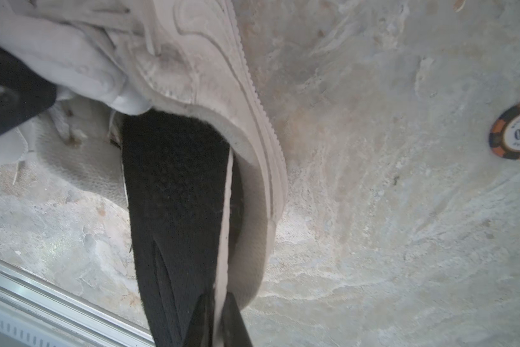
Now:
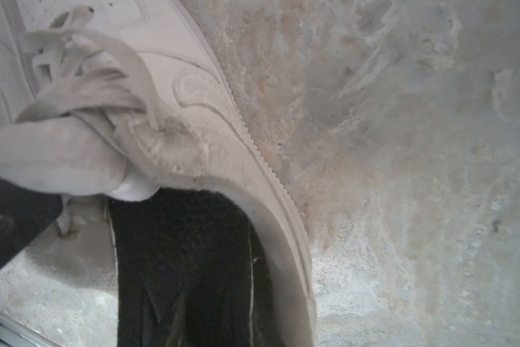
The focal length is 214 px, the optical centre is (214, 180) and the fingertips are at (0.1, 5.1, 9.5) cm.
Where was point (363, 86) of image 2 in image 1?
[329, 50]
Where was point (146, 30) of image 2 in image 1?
out of view
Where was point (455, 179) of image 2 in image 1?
[378, 141]
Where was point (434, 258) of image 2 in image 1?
[352, 201]
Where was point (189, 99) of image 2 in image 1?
[188, 27]
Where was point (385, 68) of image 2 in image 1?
[348, 37]
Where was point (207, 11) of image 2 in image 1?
out of view
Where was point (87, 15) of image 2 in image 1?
out of view
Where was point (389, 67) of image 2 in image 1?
[352, 37]
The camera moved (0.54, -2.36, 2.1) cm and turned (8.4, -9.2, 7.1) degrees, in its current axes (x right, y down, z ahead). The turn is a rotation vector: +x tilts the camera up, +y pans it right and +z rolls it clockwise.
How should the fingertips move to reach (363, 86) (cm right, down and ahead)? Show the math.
In image 1: (329, 50)
Lens distortion: small, but non-square pixels can throw off triangulation
Depth ≈ 14.4 cm
Right of the camera ≈ 10.0 cm
Down from the camera ≈ -5.9 cm
From the fingertips = (right, down, depth) − fingertips = (10.0, -5.9, 14.4) − (0.1, 5.1, 9.5) = (9.9, -11.0, 4.9) cm
If I closed now, would that point be between the fingertips? no
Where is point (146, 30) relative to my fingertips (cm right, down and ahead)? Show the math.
In image 1: out of view, so can't triangulate
Depth ≈ 10.4 cm
Right of the camera ≈ -3.3 cm
Down from the camera ≈ -6.9 cm
From the fingertips = (right, down, depth) − fingertips = (-3.3, -6.9, 10.4) − (0.1, 5.1, 9.5) = (-3.4, -12.0, 0.9) cm
If I closed now, would that point be between the fingertips? no
